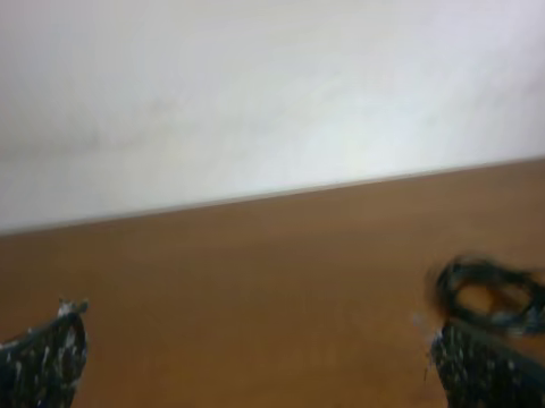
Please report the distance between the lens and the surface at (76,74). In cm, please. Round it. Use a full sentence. Measured from the camera, the surface at (76,74) is 52 cm away.
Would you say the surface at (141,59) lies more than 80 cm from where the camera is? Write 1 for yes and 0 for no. 0
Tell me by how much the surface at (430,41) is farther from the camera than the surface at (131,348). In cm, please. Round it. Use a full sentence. Along the optical axis, the surface at (430,41) is offset behind the surface at (131,348) by 25 cm.
